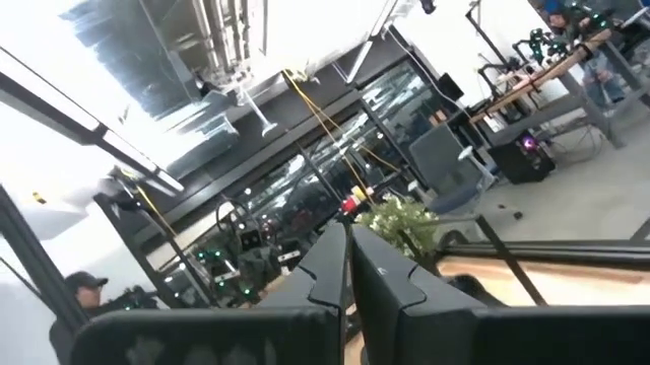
In this image, the surface at (344, 210) is behind the surface at (485, 229) by roughly 14.1 ft.
